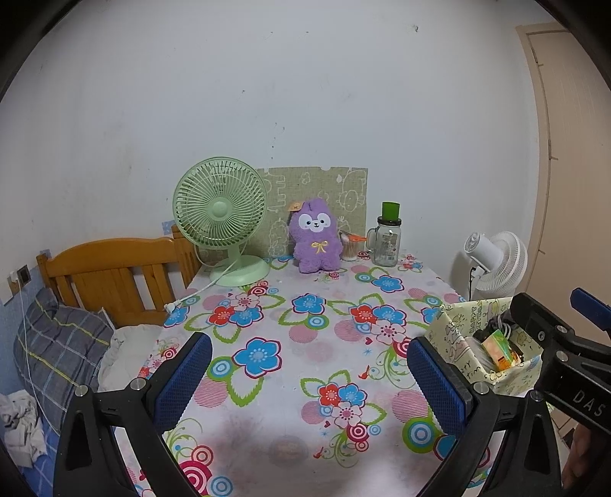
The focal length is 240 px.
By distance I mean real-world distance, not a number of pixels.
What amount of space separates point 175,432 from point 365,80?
0.963 metres

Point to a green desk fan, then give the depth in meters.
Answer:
[223, 218], 0.476 meters

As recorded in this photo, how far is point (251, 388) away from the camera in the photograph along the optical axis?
0.308 m

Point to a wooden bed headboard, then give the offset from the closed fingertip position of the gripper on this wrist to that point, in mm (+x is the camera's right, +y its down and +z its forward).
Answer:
(111,275), offset (-750, -2, 533)

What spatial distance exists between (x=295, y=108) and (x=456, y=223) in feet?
2.441

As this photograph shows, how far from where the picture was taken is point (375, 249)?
0.687m

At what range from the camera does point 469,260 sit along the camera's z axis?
89.6 cm

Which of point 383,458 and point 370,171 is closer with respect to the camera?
point 383,458

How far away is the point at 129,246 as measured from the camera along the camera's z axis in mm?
637

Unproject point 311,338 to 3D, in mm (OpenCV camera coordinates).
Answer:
(6, 130, 413)

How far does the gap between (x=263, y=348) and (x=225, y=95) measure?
0.696 metres

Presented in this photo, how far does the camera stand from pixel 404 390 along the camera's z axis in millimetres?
291

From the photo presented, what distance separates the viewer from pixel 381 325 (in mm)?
437

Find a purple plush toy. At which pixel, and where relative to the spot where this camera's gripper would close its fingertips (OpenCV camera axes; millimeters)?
(316, 239), offset (23, -110, 510)

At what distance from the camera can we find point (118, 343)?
1.685ft

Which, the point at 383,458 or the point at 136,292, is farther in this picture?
the point at 136,292

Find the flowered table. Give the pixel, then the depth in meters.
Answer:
(306, 337), 0.418 meters

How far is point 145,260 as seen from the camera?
66.9 centimetres

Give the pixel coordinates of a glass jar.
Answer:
(388, 239)

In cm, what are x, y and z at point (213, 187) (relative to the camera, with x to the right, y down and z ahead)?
(-20.1, -16.9, 45.2)

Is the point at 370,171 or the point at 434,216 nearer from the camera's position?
the point at 370,171

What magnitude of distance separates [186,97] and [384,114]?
2.080 ft
